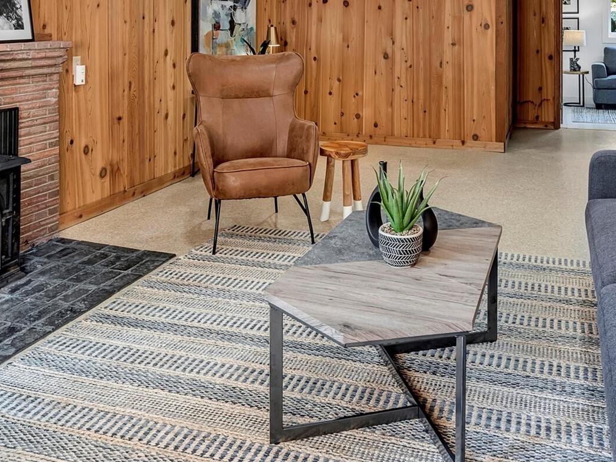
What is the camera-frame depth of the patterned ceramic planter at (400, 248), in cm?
202.5
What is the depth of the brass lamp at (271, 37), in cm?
622.3
